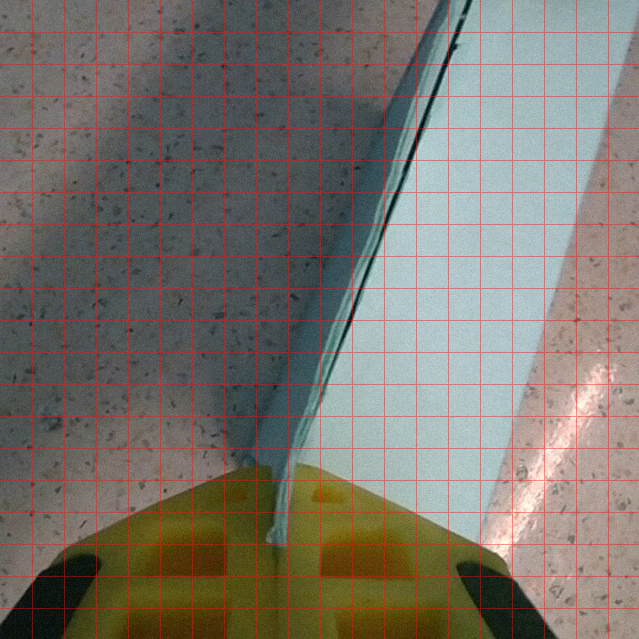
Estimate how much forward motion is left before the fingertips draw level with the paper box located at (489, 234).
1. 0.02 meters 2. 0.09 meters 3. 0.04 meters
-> 3
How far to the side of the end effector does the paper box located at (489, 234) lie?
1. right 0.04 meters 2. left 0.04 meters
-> 1
